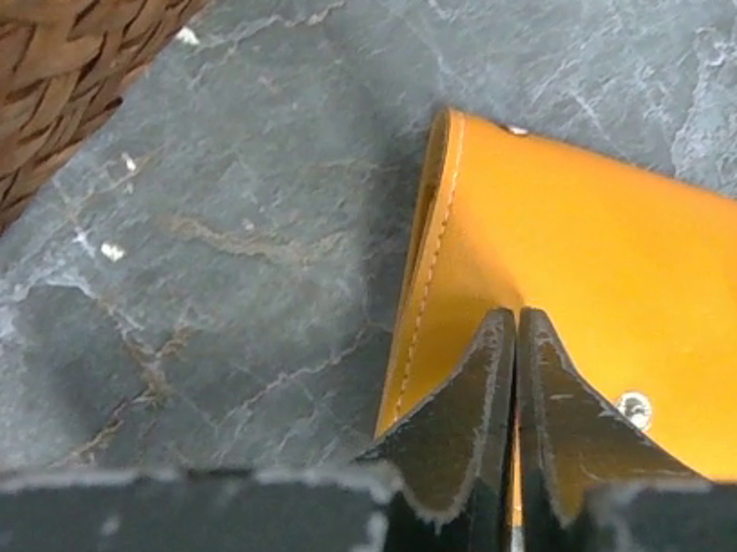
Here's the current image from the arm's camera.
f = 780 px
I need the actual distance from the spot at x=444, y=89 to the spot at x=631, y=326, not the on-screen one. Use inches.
2.5 inches
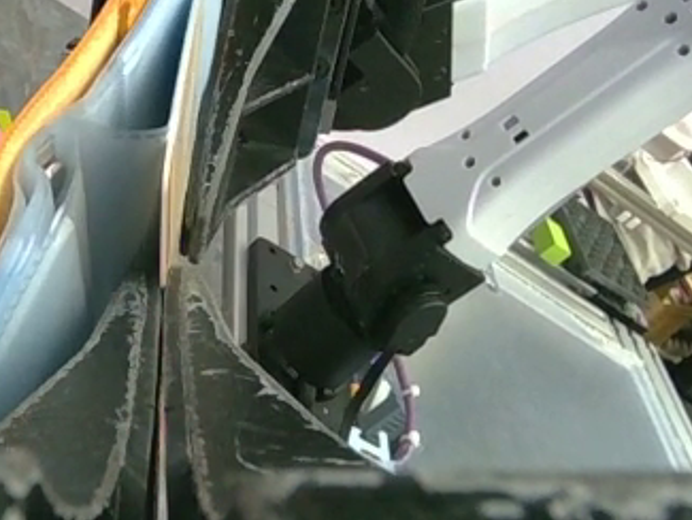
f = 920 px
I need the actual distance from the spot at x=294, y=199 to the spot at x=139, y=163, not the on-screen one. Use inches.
24.9 inches
